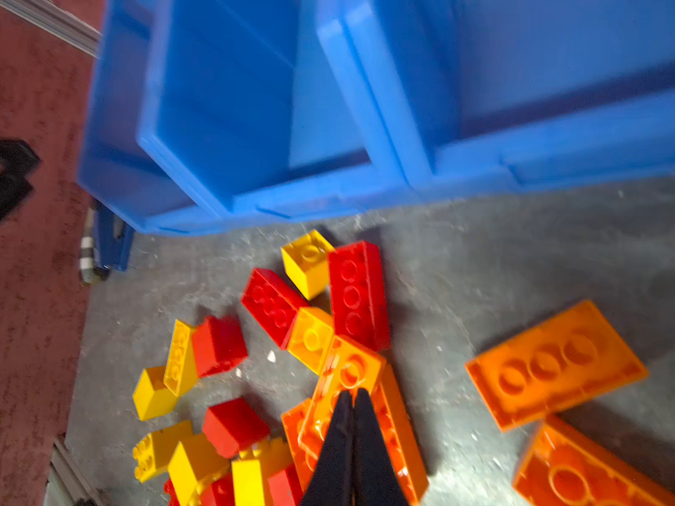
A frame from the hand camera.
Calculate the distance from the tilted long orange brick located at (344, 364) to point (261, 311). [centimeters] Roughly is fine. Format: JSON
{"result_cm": 10}
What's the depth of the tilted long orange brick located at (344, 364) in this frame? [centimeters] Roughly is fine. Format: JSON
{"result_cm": 17}
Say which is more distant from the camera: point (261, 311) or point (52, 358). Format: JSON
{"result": "point (52, 358)"}
